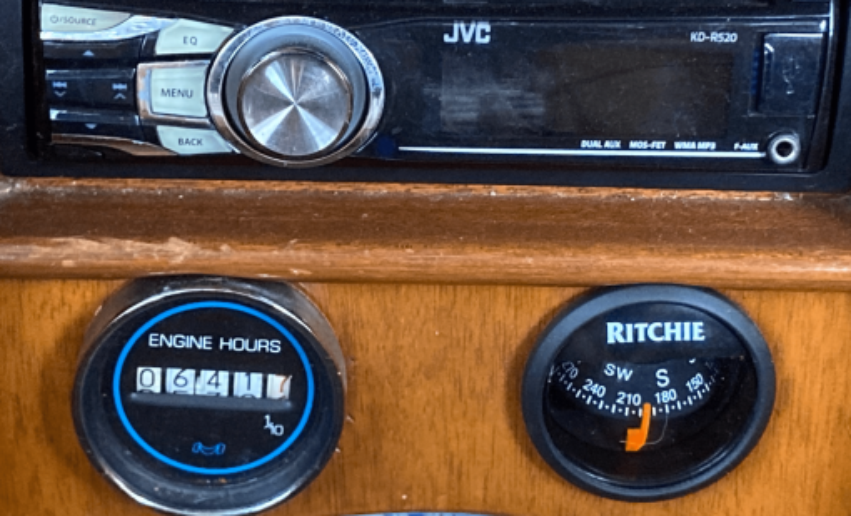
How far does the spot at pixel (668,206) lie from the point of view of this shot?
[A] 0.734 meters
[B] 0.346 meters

B

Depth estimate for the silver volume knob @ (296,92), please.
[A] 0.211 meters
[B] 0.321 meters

B

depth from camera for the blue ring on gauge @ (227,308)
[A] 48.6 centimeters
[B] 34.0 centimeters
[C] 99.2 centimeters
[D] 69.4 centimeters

B

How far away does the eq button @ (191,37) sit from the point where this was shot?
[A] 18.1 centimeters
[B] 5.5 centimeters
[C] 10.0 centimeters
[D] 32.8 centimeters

D

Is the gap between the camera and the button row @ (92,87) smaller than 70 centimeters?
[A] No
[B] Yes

B

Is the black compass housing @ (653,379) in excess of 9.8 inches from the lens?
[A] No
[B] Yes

B

